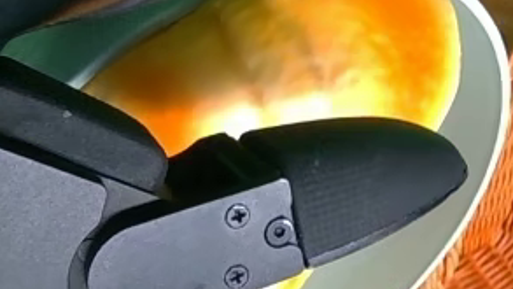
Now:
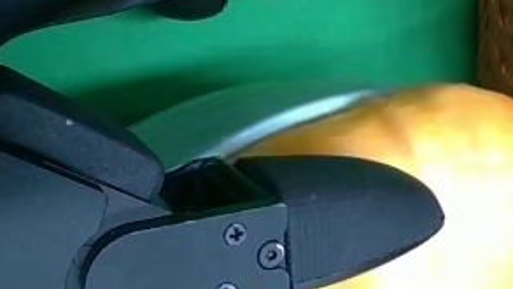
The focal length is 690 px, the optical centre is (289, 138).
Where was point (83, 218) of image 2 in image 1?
moved
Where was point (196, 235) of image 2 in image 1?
moved
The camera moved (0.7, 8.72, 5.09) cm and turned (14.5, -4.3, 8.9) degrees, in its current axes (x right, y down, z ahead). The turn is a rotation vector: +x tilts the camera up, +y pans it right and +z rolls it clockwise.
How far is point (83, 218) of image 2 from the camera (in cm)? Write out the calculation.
Match in image 1: it moved, so can't triangulate
Depth by eye ≈ 10.4 cm
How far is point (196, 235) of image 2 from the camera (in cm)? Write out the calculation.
Match in image 1: it moved, so can't triangulate
Depth by eye ≈ 11.3 cm
